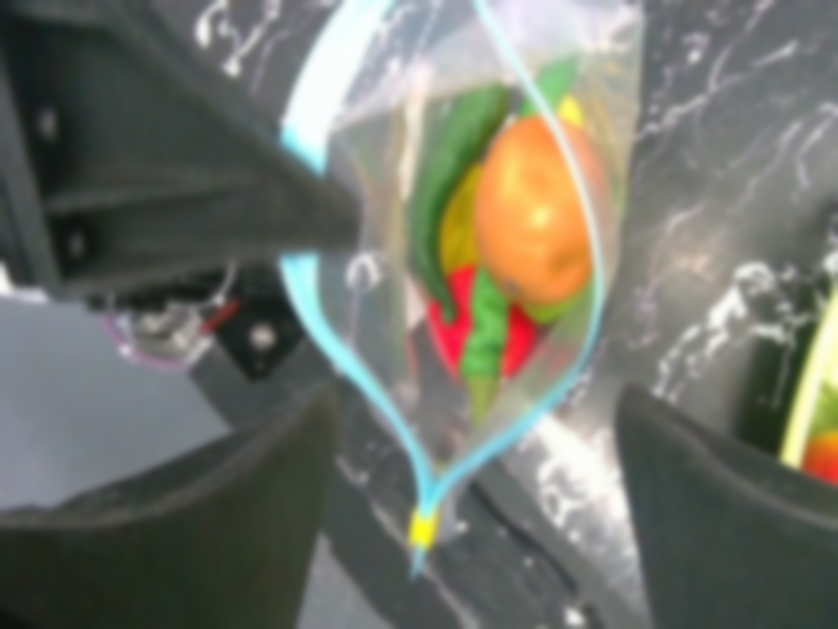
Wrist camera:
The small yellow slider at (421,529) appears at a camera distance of 20.7 cm.
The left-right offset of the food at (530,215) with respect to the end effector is 2.2 cm right.
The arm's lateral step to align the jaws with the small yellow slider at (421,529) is 2.0 cm left.
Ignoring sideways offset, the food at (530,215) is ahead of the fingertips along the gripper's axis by 9.2 cm.
